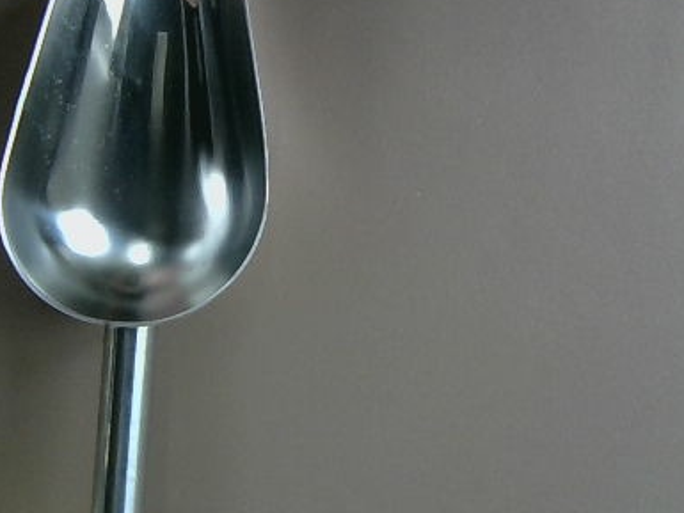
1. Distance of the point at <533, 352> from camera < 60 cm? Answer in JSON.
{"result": true}
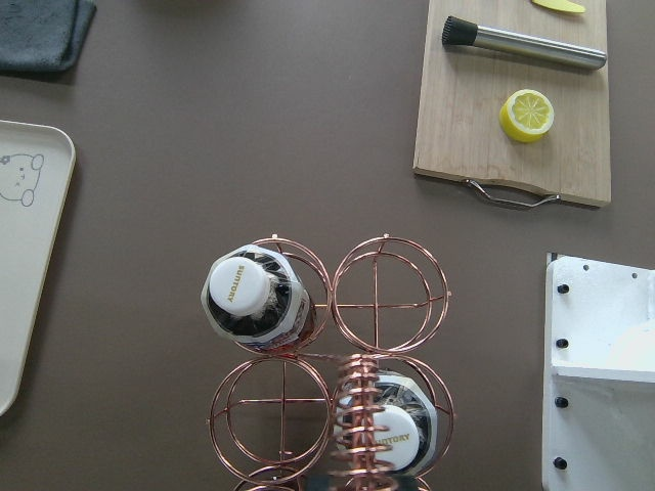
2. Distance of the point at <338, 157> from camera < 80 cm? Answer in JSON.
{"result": true}
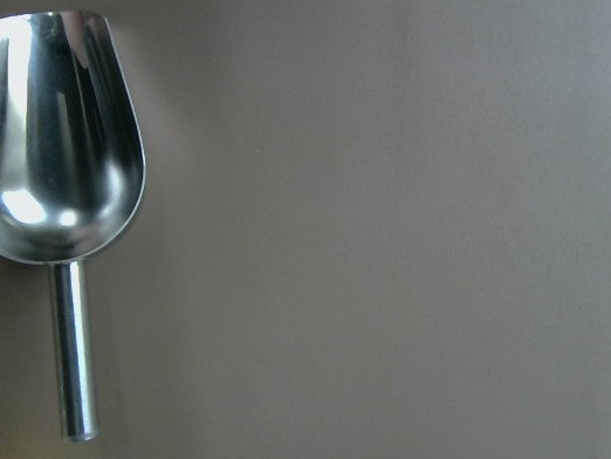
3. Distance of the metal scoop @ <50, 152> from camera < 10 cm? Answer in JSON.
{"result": false}
